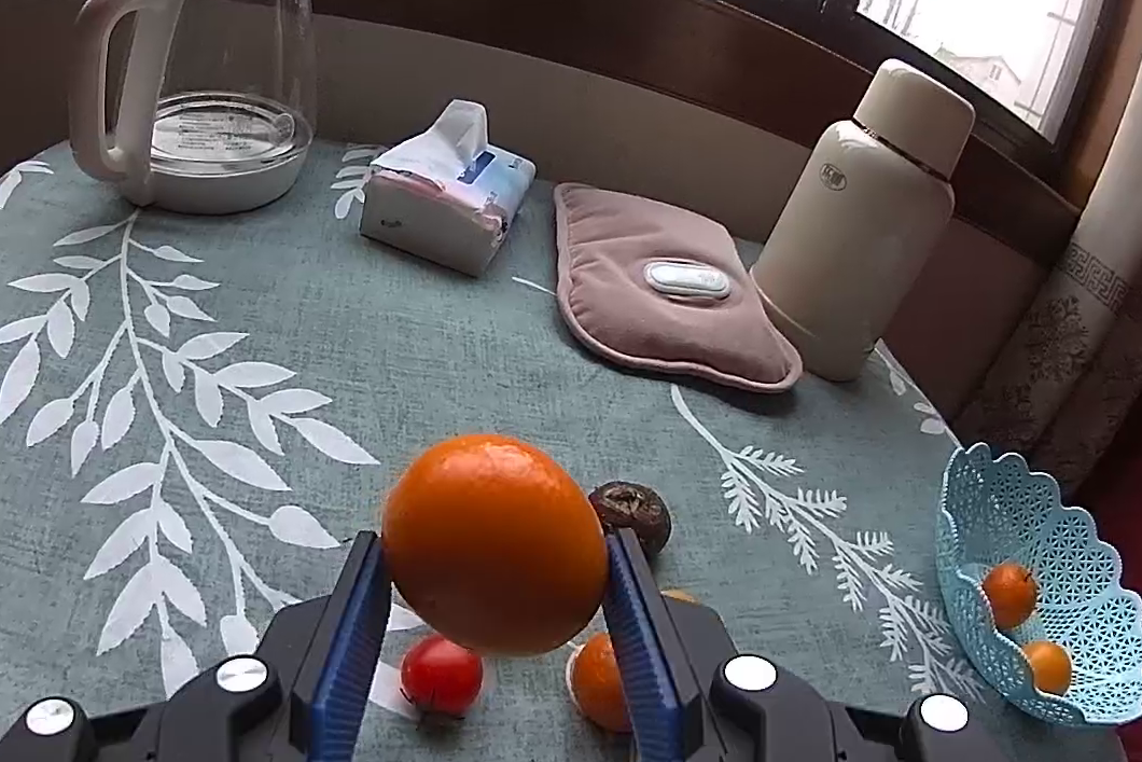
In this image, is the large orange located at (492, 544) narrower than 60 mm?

yep

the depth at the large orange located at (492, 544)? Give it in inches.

I'd say 3.9 in.

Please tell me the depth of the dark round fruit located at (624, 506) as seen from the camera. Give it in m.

That's 0.278 m.

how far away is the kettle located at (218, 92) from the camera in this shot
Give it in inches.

About 15.8 in.

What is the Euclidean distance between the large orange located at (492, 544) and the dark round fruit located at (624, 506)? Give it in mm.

I get 188 mm.

